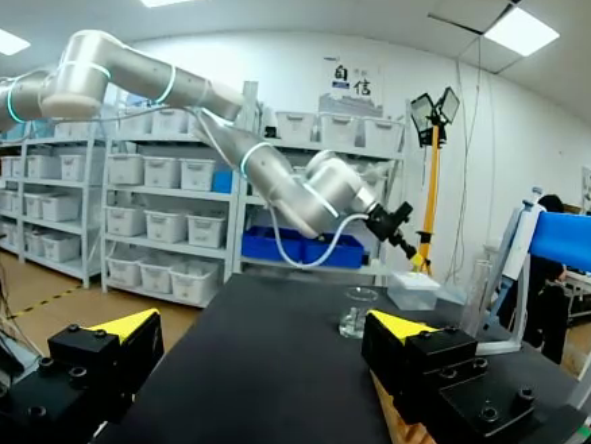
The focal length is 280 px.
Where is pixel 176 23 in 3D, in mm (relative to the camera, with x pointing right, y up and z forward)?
(-1136, 1986, 2147)

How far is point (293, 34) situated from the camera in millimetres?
2342

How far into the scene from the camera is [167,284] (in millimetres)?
2010

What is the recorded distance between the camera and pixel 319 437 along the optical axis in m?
0.240

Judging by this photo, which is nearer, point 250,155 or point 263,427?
point 263,427

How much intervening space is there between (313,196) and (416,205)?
6.986 feet

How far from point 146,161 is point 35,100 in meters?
1.739

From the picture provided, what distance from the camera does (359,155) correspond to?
206.4 cm

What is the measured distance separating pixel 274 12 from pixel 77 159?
7.262 feet

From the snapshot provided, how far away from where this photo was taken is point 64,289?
1.838 meters

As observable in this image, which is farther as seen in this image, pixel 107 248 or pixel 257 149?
pixel 107 248

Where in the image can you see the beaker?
(354, 319)

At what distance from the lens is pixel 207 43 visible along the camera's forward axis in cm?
236.0

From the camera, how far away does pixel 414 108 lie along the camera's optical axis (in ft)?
6.567

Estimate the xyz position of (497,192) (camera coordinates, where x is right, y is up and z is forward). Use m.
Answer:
(2.148, 0.290, 2.448)

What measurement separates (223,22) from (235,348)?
2.837m

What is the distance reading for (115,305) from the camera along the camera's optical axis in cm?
186.9

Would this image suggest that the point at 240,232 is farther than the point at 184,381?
Yes
